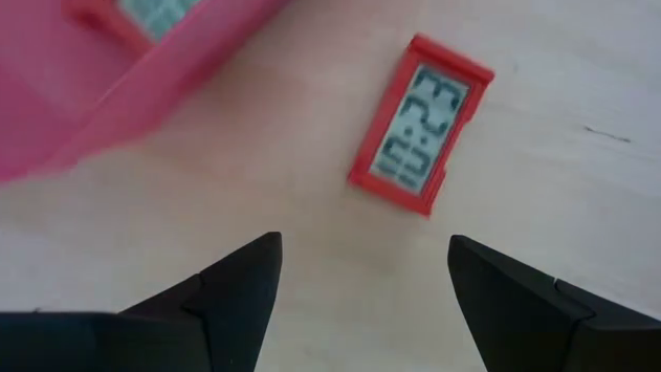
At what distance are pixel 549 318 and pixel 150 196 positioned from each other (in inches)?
5.58

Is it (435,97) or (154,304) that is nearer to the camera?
(154,304)

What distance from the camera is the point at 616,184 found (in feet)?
0.49

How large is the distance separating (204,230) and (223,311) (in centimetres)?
8.3

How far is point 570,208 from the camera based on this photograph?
148 mm

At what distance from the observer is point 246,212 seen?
0.14m

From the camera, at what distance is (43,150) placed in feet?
0.46

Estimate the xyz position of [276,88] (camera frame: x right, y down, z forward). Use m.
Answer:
(-0.023, -0.041, 0.143)

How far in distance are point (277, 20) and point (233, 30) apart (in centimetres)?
2.4

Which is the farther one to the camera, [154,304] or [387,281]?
[387,281]

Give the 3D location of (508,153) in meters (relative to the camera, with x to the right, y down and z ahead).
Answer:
(0.077, -0.014, 0.146)

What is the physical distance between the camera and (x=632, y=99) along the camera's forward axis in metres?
0.15

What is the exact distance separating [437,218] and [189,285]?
107 millimetres

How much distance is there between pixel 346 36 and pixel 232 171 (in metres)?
0.07

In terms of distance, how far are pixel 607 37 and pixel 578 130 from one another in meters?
0.04

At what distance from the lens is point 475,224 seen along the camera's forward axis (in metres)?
0.15

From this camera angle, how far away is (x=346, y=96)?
0.472ft

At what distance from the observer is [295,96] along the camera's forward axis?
0.470 feet

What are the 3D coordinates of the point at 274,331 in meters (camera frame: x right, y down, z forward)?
(-0.024, 0.062, 0.143)

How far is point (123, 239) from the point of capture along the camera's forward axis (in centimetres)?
14.1
